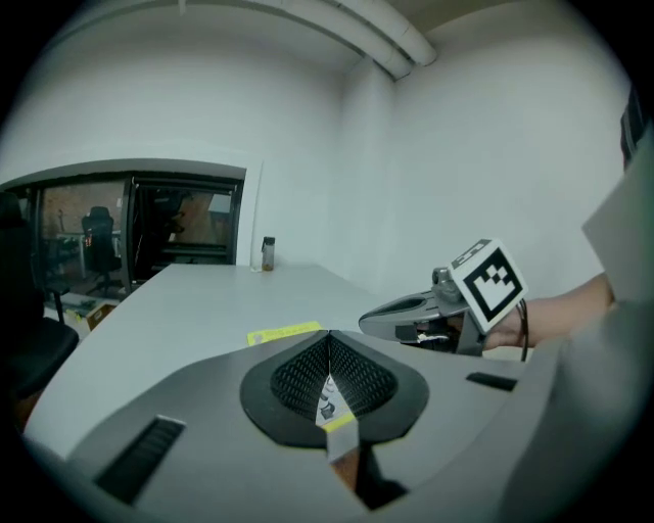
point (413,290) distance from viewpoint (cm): 77.4
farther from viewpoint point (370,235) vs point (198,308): point (370,235)
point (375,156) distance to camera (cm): 79.7
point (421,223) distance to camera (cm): 74.6
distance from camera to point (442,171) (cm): 62.4
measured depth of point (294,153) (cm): 92.0
